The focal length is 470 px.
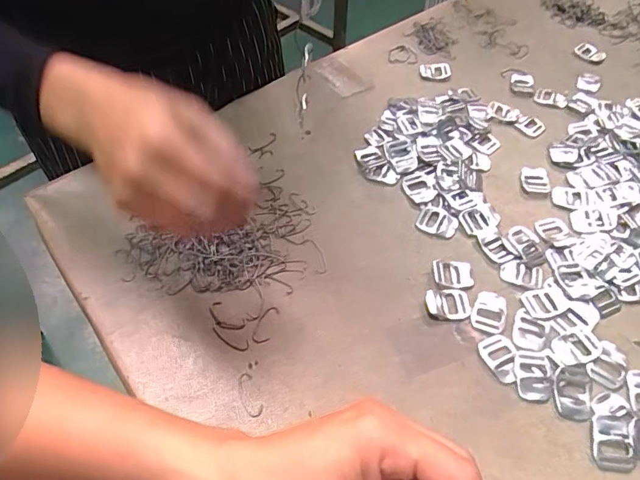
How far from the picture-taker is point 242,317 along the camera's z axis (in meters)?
0.414

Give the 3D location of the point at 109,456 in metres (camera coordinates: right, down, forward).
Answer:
(-0.101, 0.103, 0.227)

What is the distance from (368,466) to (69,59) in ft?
0.964

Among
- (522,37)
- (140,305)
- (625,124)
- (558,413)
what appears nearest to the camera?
(558,413)

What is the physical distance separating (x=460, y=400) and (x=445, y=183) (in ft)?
0.760

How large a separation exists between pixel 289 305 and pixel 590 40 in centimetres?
62.3

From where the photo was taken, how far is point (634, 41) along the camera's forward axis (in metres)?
0.705

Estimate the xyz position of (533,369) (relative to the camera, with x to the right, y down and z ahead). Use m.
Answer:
(0.174, 0.105, 0.385)

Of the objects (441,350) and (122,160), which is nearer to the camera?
(122,160)

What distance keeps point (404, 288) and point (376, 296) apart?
0.027 meters

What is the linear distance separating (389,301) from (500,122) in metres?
0.301

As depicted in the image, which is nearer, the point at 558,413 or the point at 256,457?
the point at 256,457

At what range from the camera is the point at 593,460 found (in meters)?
0.346

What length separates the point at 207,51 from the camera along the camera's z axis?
1.740 feet

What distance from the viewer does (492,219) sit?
482 mm

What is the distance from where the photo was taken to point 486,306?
1.380ft

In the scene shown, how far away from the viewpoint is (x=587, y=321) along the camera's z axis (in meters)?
0.411

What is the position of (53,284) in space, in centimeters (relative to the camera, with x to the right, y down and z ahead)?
(-79.4, 13.4, 141.5)

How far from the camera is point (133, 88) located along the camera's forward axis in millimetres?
284

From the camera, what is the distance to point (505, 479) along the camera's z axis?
1.109ft

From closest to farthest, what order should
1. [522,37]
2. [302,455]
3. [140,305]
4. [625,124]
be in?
[302,455]
[140,305]
[625,124]
[522,37]

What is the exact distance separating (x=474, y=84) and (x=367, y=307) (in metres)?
0.376
